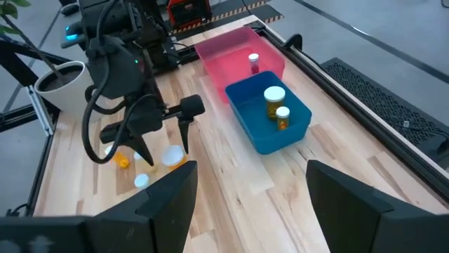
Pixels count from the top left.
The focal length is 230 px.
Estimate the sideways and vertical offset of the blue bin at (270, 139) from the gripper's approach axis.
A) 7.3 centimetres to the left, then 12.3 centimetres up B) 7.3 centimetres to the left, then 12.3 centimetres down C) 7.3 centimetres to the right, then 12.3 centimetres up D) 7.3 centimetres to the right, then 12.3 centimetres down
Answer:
D
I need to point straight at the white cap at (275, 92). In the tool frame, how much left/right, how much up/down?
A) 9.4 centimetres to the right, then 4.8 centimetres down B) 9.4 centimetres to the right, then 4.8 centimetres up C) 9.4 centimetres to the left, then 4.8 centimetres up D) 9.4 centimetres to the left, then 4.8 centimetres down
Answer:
A
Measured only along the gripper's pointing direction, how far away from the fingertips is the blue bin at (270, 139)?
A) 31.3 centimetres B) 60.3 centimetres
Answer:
A
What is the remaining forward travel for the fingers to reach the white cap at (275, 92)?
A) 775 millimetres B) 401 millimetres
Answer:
B
